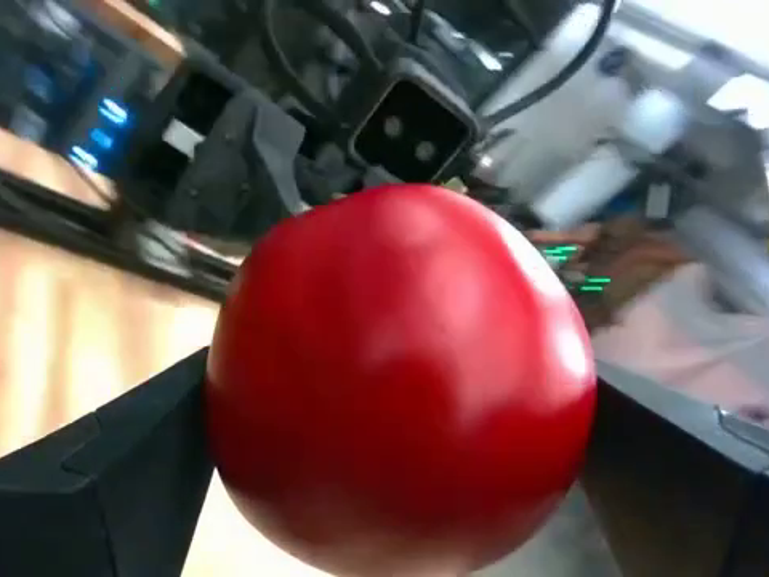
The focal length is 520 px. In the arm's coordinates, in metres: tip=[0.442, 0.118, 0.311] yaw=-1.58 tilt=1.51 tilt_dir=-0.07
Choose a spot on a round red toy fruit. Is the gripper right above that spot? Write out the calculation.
Round red toy fruit: pixel (402, 374)
Going straight down, the gripper lands: below the image
Gap right in the image: about -0.017 m
Gap up in the image: about -0.031 m, ignoring height (the point only appears above the landing spot because of the viewpoint)
Image right, in the arm's axes = (cos(yaw), sin(yaw)) = (cos(-1.58), sin(-1.58)) = (-0.009, -1.000)
Image up, in the arm's axes = (-sin(yaw), cos(yaw)) = (1.000, -0.009)
Move = gap right * image right + gap up * image up = -0.017 * (-0.009, -1.000) + (-0.031) * (1.000, -0.009) = (-0.031, 0.017) m
Goal = tip + move = (0.442, 0.118) + (-0.031, 0.017) = (0.411, 0.135) m
Length of the move = sqrt((-0.031)^2 + 0.017^2) = 0.035 m
Lined up (within 0.02 m)? 0.035 >= 0.02, so no
